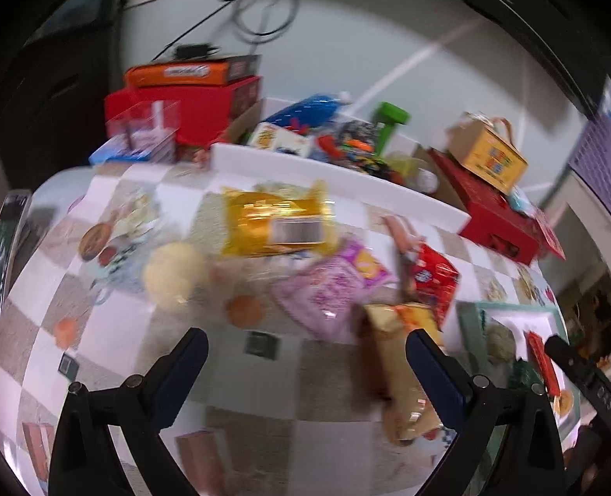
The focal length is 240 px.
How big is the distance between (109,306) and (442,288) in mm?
292

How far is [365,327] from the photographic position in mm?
179

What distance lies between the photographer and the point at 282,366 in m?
0.16

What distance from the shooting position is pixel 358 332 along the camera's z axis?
0.634 feet

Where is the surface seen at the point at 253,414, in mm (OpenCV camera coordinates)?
(-36, 113, 132)

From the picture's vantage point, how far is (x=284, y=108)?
19.95 inches

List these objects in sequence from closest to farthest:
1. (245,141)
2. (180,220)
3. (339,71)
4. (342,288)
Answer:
(342,288), (180,220), (245,141), (339,71)

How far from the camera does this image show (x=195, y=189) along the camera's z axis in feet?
0.78

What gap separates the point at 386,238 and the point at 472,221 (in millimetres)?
260

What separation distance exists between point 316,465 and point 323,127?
0.55 meters

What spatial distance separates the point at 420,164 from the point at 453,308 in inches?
11.35

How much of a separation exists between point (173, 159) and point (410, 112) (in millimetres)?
546

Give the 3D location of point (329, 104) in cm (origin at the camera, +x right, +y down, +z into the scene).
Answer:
(5.0, -30.0, 43.5)

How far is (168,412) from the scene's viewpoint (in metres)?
0.06

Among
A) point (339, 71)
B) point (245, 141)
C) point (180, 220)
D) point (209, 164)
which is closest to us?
point (180, 220)

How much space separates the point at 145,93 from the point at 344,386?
1.781 ft

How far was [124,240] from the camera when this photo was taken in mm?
191

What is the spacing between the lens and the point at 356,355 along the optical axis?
0.18m

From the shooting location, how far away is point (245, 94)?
39.2 cm

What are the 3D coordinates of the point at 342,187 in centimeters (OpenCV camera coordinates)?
(4.9, -8.1, 30.8)

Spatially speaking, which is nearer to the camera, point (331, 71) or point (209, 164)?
point (209, 164)

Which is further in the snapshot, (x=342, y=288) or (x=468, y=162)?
(x=468, y=162)

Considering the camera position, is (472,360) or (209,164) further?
(209,164)
